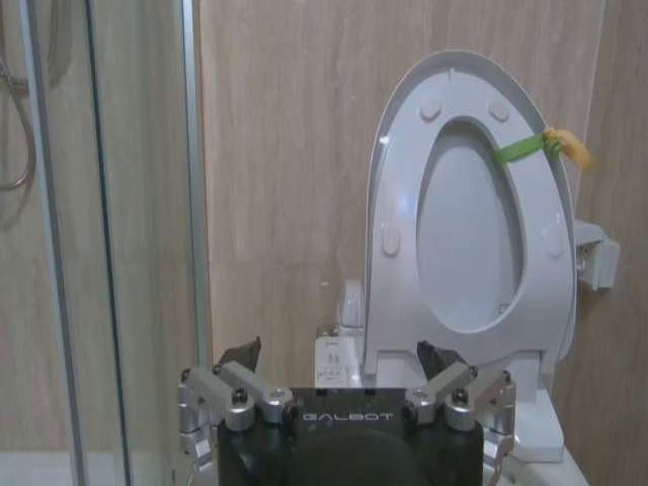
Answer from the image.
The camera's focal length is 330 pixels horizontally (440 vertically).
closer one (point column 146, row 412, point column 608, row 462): point column 146, row 412
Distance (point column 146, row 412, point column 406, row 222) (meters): 0.608
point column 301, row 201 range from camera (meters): 0.919
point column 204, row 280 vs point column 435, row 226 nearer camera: point column 435, row 226
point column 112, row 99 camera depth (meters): 0.578
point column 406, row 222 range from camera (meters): 0.589
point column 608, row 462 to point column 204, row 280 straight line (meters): 1.147
